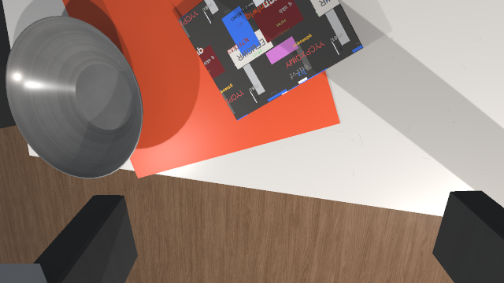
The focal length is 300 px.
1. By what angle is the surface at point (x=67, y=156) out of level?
50 degrees
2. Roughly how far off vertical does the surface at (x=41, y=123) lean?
42 degrees
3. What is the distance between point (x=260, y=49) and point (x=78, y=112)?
24.3cm
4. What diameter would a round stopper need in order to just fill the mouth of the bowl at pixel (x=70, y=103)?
16.7cm
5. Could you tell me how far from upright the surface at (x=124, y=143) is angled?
45 degrees
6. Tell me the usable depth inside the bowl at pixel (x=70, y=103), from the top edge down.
4.7cm
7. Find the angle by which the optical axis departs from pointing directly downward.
21 degrees
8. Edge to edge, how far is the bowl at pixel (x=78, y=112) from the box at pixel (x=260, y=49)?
6.3cm
